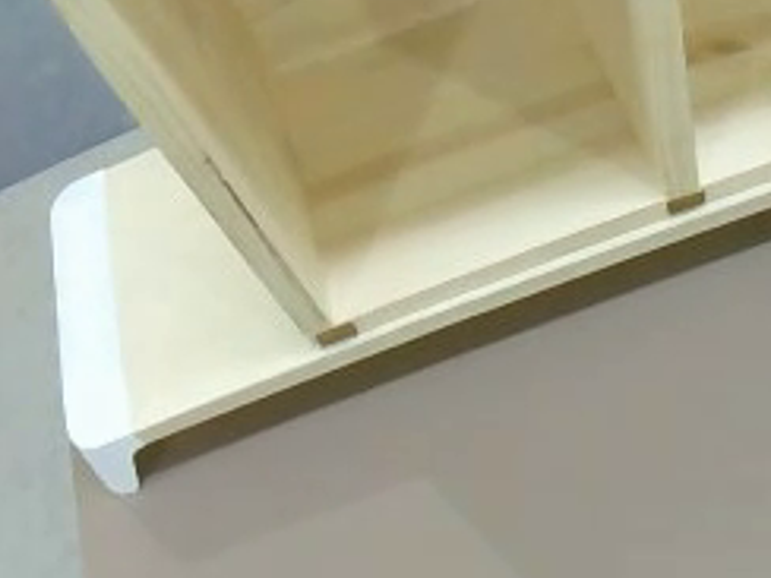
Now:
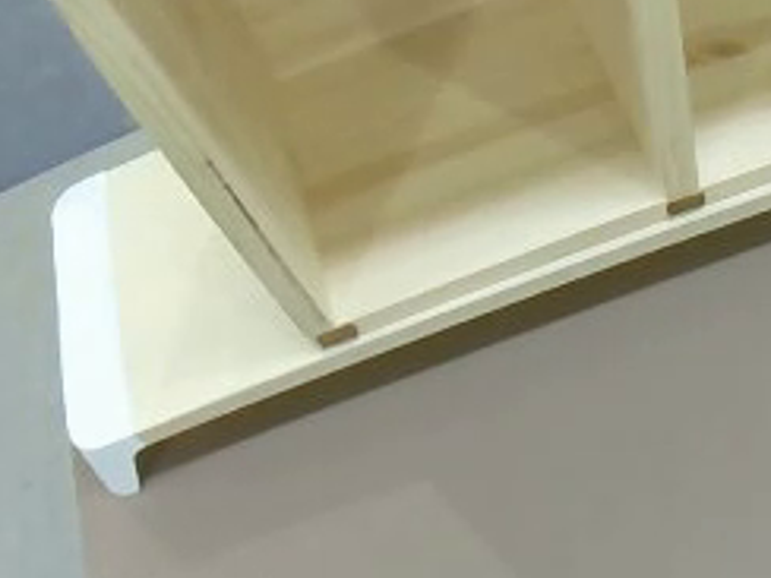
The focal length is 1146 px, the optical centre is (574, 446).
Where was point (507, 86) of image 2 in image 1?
[507, 84]
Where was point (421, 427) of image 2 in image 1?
[421, 426]
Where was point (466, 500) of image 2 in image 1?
[465, 499]
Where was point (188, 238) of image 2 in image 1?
[187, 236]
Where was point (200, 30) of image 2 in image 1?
[199, 27]
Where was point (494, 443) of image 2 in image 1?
[494, 442]
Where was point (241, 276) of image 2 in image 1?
[241, 274]
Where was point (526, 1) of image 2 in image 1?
out of view
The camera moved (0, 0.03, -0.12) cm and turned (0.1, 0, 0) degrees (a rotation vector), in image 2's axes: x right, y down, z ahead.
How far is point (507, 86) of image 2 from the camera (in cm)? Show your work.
In image 1: (507, 84)
Lens distortion: too large to triangulate
Depth by eye: about 61.9 cm
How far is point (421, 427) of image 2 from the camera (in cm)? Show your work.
In image 1: (421, 426)
Lens distortion: small
Without the rotation = (421, 426) rotated by (-0.1, 0, 0) degrees = (421, 428)
Shift in y = 428 - 427 = 1 px, too small to triangulate
Depth by eye: about 62.0 cm
